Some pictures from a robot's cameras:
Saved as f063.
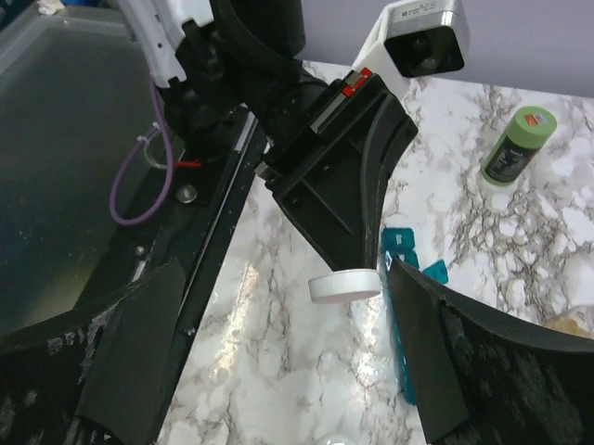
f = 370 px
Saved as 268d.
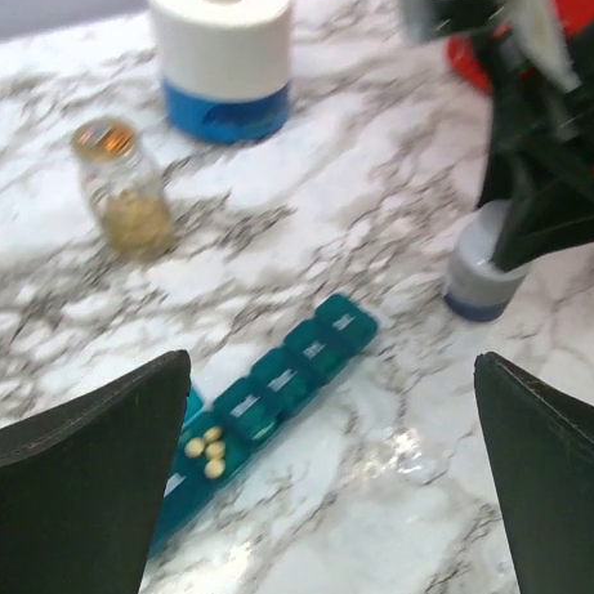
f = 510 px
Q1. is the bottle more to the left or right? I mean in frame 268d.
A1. left

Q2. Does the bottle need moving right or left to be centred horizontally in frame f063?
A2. left

